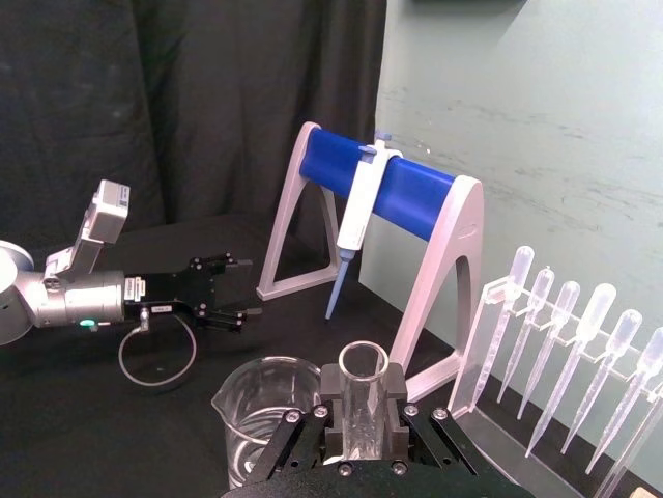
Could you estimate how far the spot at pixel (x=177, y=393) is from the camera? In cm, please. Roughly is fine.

48 centimeters

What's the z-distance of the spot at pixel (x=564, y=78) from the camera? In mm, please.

656 millimeters

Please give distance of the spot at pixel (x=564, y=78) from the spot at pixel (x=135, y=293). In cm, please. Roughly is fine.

71 centimeters

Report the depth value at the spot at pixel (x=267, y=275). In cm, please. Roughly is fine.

65 centimeters

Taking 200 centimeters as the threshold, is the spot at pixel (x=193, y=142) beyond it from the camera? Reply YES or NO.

NO

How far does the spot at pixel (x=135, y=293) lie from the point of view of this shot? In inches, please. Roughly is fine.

17 inches

